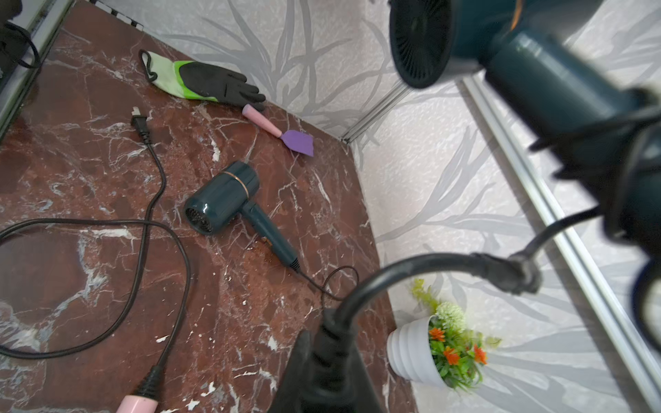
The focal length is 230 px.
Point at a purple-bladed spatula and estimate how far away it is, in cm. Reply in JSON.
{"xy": [297, 141], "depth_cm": 61.2}
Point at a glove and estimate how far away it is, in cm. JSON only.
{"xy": [189, 79], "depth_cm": 45.7}
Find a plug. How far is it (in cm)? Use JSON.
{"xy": [138, 121], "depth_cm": 35.6}
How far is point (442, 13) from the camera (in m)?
0.13
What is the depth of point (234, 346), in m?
0.34
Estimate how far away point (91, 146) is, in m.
0.32
